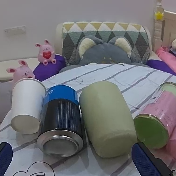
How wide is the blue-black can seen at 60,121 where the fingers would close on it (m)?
approx. 0.061 m
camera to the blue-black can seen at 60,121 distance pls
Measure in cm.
approx. 18.6 cm
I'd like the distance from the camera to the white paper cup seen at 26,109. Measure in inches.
approx. 8.6 in
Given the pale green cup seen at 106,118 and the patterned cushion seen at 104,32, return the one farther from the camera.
the patterned cushion
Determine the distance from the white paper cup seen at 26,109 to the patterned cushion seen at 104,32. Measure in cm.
approx. 93.0 cm
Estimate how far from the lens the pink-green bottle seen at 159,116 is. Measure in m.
approx. 0.172 m
